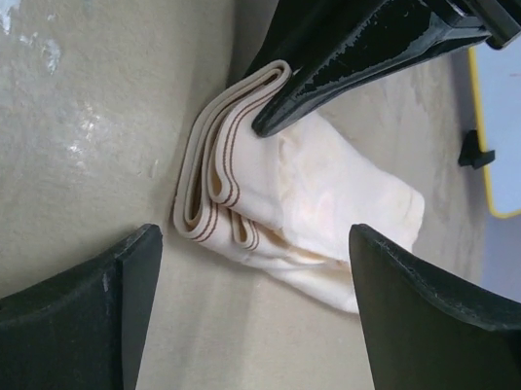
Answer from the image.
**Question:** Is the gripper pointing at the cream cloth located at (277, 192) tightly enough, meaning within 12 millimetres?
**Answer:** no

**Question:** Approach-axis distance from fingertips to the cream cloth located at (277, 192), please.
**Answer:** Estimated 1.3 inches.

